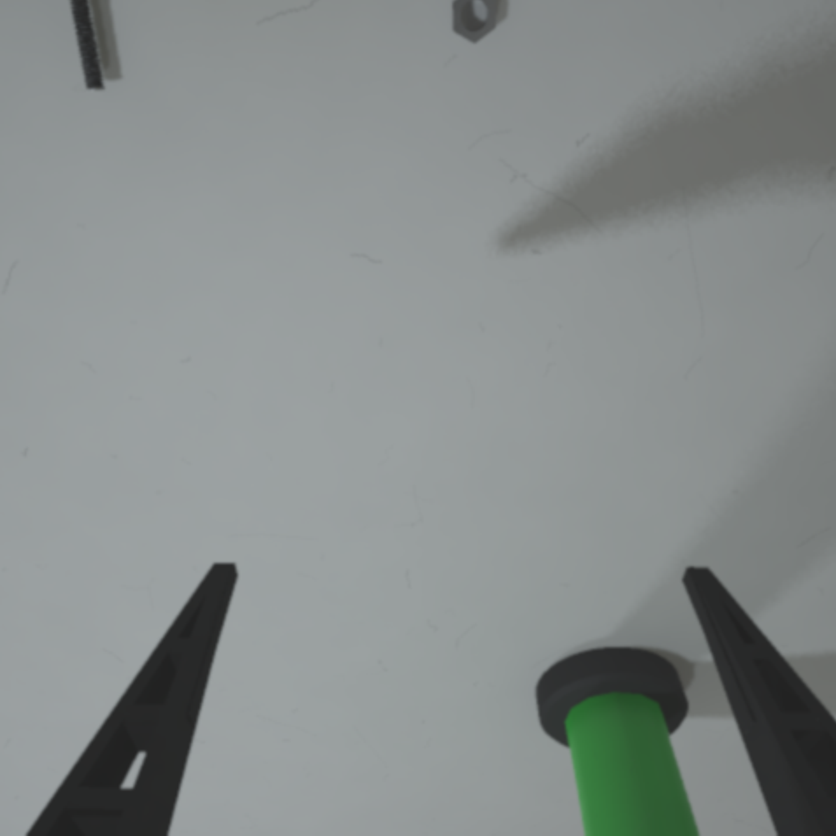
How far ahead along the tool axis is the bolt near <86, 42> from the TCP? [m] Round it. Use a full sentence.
Along the tool axis, the bolt near <86, 42> sits beyond the tool tip by 0.12m.
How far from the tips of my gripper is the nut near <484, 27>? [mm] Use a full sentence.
The distance separating the nut near <484, 27> from the fingertips is 159mm.
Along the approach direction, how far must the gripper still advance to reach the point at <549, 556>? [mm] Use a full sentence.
The remaining forward travel before the fingers are even with the point at <549, 556> is 124mm.
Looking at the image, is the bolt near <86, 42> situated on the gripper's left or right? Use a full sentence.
Relative to my fingers, the bolt near <86, 42> is on my left.
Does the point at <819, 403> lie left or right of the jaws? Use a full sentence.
In the photo, the point at <819, 403> is found to the right of the gripper.
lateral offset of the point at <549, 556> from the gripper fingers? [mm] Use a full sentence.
The lateral offset of the point at <549, 556> from the gripper fingertips is 60mm to the right.
